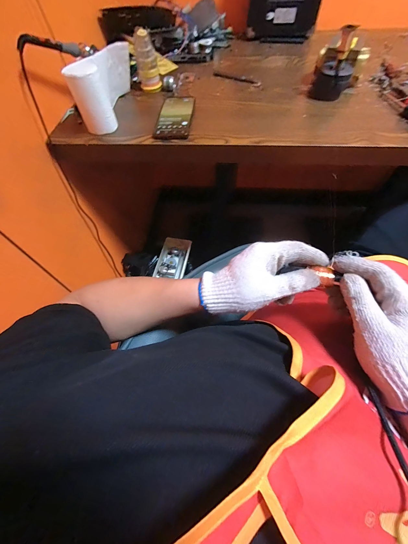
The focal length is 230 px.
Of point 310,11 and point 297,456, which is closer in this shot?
point 297,456

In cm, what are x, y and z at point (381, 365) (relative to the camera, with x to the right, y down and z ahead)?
(17.2, 9.1, 22.4)

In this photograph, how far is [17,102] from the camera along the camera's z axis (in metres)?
0.396

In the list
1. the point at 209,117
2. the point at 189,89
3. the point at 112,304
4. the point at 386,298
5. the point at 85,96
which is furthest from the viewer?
the point at 189,89

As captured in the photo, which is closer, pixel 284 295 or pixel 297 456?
pixel 297 456

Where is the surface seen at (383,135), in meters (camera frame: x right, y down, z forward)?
(0.348, -0.266, 0.449)

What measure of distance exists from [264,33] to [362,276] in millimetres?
856

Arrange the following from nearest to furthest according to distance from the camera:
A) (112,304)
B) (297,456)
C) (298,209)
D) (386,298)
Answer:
(297,456), (386,298), (112,304), (298,209)

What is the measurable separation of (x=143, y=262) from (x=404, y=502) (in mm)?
893

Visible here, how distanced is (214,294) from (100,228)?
0.521 m

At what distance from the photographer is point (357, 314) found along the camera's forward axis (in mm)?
246

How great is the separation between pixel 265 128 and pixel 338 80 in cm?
18.2

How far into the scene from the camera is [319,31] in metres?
0.692

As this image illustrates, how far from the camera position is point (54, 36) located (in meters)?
0.480

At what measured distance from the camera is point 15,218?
1.479 ft

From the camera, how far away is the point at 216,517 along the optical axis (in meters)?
0.119

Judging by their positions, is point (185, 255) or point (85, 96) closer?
point (85, 96)

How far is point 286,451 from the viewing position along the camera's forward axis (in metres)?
0.156

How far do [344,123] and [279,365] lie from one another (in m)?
0.507

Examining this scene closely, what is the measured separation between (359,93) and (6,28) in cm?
68.4

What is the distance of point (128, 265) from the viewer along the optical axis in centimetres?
90.4

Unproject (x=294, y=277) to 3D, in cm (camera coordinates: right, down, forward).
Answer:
(10.8, 0.7, 27.7)

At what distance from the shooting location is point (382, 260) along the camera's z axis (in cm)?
47.5
